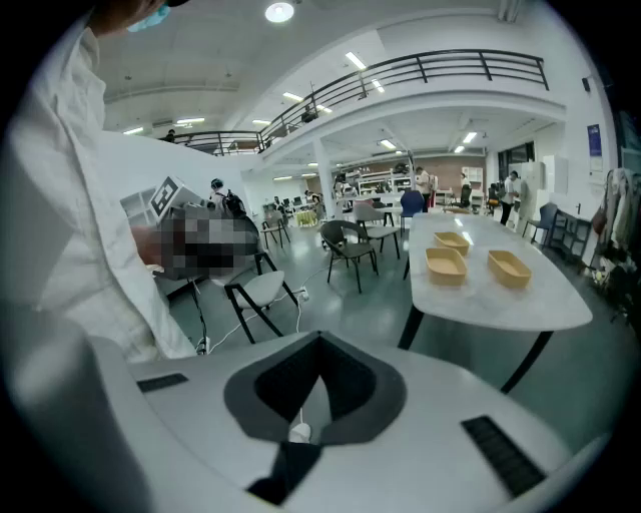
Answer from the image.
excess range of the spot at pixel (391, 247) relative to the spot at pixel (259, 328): 3.5 ft.
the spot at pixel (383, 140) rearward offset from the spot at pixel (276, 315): 7.4 ft.
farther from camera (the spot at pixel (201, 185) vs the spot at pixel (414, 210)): The spot at pixel (414, 210).
